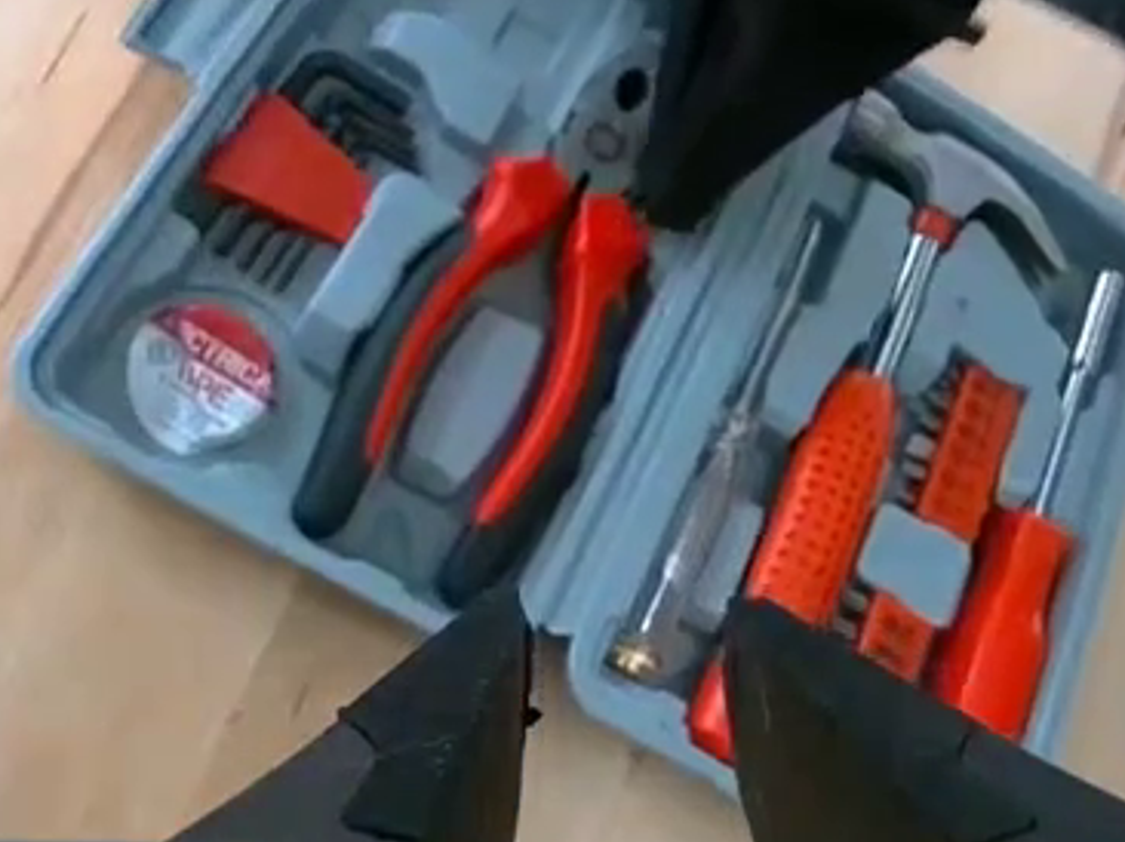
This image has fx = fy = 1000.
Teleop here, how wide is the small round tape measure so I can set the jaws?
Approx. 31 millimeters
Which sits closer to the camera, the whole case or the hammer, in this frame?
The whole case
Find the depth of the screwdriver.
Approx. 249 millimeters
